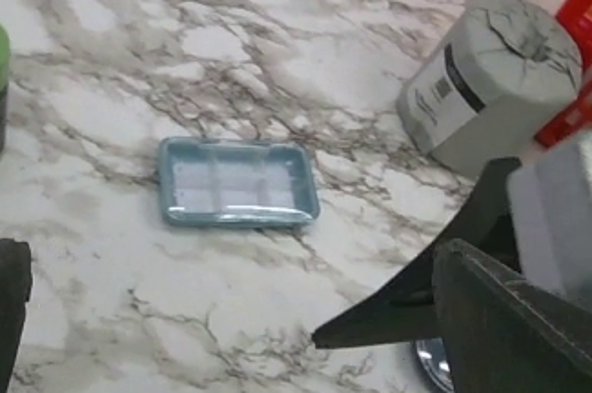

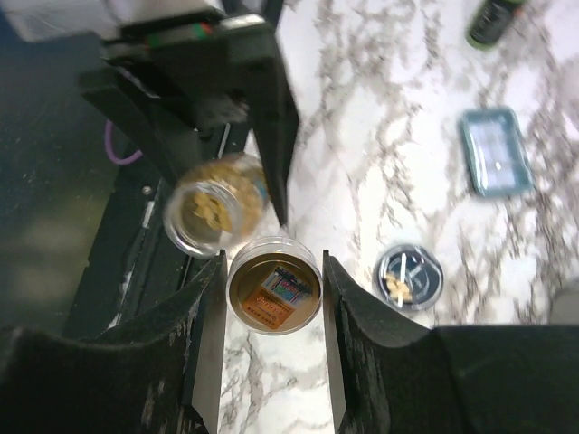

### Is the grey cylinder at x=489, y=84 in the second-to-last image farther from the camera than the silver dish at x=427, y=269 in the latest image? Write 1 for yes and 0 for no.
1

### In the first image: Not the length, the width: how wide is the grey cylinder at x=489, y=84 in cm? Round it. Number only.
10

